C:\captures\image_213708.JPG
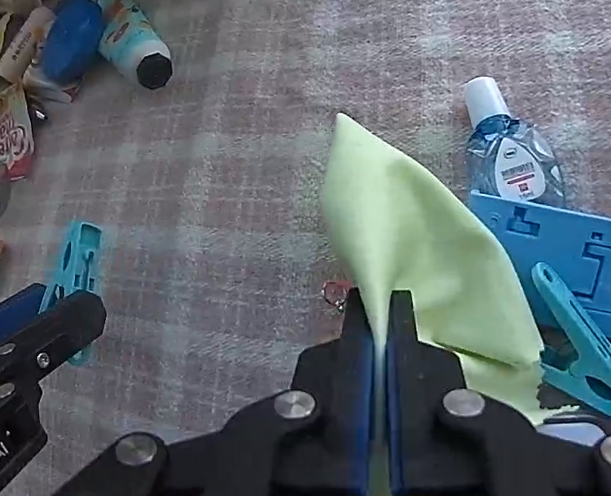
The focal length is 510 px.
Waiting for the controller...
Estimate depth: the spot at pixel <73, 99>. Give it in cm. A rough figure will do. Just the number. 26
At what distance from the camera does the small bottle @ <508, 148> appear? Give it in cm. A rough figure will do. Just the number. 15
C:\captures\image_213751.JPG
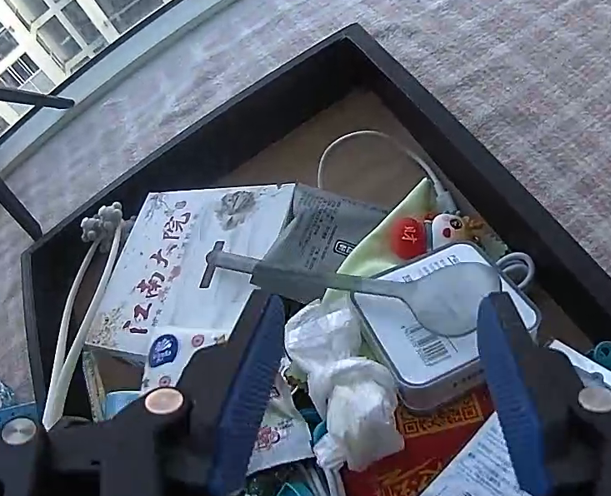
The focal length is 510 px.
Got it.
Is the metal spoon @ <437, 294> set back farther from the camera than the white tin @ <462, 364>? yes
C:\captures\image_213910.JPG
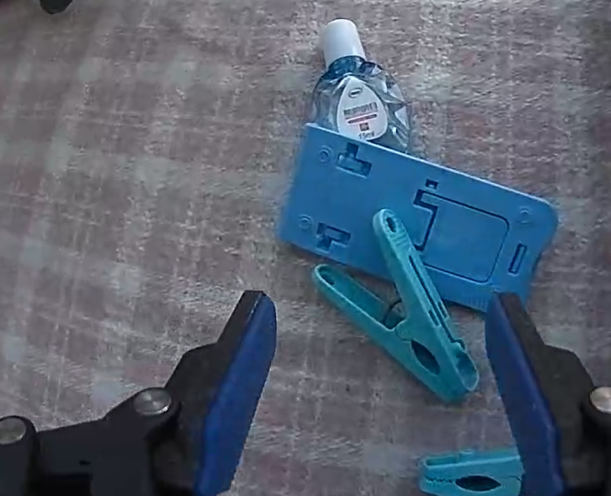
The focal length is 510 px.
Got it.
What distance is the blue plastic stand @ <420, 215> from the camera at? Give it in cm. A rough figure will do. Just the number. 14
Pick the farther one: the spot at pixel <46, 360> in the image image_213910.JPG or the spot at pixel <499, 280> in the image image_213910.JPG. spot at pixel <46, 360> in the image image_213910.JPG
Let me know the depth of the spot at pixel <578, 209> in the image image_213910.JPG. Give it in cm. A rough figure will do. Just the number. 14
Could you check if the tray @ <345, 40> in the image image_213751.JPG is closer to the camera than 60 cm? yes
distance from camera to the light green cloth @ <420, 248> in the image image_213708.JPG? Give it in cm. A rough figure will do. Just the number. 13
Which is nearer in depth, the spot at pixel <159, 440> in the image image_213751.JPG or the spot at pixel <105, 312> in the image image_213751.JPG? spot at pixel <159, 440> in the image image_213751.JPG
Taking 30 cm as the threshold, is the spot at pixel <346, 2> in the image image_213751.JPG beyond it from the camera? yes
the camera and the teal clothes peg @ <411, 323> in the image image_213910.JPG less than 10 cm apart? no
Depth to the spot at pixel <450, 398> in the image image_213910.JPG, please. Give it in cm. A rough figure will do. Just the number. 13
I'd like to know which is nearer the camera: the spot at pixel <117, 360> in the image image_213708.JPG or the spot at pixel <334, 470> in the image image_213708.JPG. spot at pixel <334, 470> in the image image_213708.JPG
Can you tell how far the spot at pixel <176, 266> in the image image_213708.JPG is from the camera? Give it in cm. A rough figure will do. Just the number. 21
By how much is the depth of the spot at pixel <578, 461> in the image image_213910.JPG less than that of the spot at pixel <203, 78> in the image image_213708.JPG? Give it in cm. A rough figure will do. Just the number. 16
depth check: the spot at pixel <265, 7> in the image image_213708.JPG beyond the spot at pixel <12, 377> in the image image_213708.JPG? yes
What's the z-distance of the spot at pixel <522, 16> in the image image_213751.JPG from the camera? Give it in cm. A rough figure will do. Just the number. 35
